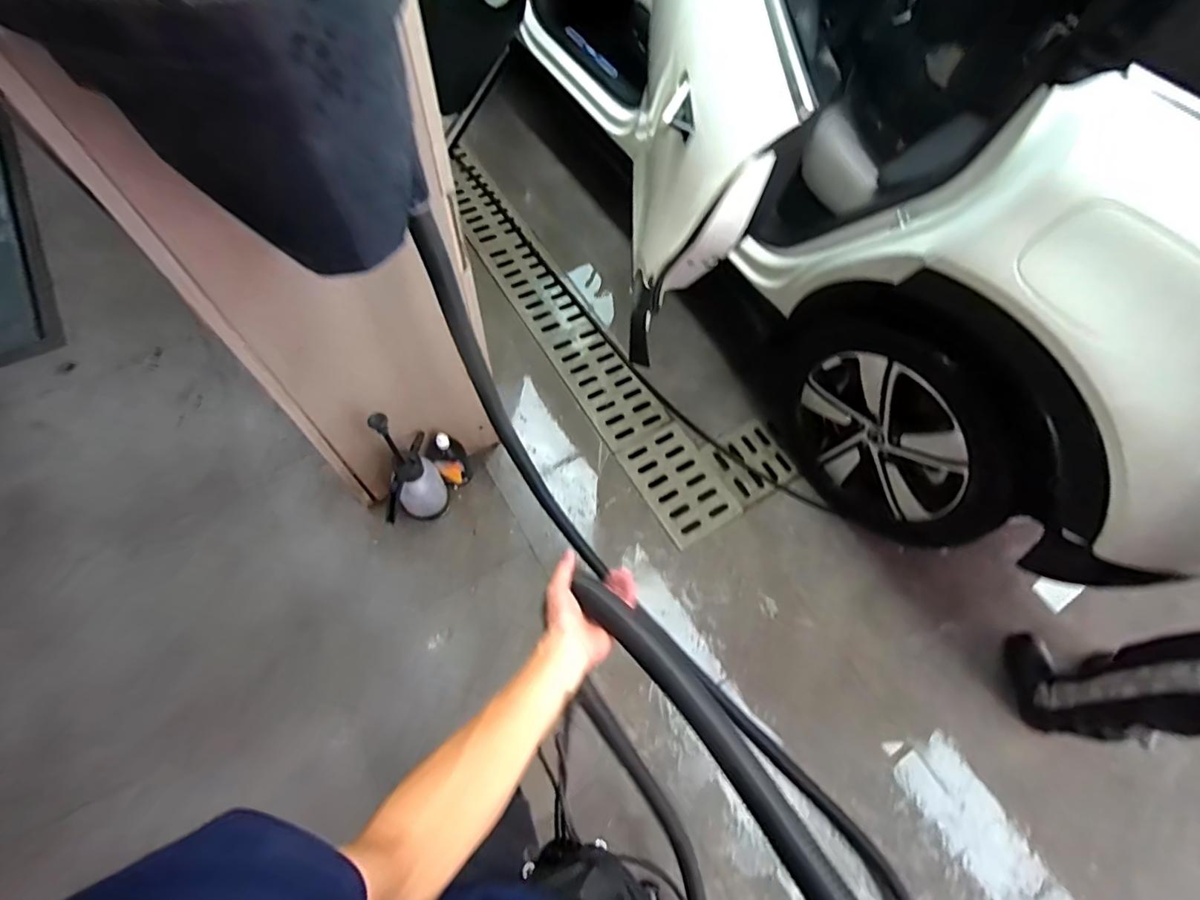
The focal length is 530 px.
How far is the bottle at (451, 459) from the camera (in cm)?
150.4
